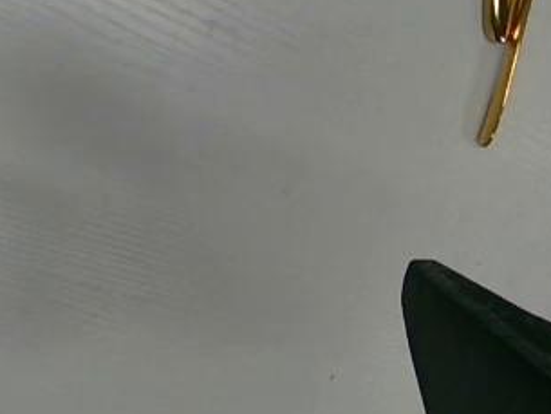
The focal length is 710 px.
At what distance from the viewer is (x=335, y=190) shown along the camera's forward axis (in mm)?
306

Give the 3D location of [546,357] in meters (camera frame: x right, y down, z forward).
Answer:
(0.034, 0.019, 0.093)

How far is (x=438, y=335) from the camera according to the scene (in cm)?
13.0

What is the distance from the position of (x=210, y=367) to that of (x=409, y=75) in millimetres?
152

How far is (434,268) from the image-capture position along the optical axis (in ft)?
0.456

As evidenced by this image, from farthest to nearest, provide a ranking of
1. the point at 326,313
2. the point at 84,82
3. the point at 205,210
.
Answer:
the point at 326,313 > the point at 205,210 > the point at 84,82

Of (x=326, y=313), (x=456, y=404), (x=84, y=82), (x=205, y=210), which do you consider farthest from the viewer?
(x=326, y=313)

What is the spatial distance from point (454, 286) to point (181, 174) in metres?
0.175

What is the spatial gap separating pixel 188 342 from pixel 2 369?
78mm

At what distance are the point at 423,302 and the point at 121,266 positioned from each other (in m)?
0.174

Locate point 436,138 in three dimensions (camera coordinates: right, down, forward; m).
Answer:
(0.069, -0.030, 0.313)

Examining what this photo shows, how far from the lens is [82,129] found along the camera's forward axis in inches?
10.57

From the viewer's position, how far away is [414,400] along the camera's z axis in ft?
1.131

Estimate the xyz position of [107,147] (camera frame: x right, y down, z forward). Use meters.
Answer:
(-0.066, -0.023, 0.273)

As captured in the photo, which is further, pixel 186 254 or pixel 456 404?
pixel 186 254

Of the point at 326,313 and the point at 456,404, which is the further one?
the point at 326,313

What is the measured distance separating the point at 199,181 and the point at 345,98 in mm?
70

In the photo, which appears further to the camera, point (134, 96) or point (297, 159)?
point (297, 159)

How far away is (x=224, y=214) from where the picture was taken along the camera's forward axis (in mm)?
294

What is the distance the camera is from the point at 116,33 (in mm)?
263

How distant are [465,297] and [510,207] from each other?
22.6 cm

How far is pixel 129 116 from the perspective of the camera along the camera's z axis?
0.273 meters

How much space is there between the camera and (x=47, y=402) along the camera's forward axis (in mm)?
292
